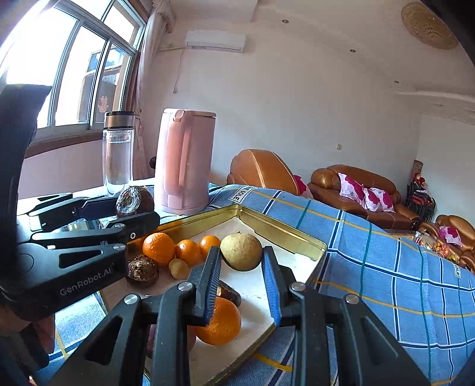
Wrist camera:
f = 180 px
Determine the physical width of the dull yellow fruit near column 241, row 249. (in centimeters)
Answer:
2.5 cm
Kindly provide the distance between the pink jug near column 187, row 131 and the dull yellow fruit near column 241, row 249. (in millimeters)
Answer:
268 mm
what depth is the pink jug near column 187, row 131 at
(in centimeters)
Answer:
30.3 cm
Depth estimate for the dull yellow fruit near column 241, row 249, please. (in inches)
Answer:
4.3 in
